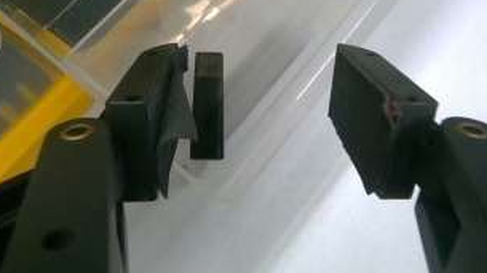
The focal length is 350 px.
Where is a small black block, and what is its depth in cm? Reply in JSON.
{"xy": [208, 104], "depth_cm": 18.2}
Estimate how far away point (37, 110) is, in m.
0.190
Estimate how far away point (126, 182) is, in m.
0.085
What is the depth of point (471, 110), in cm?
22.3
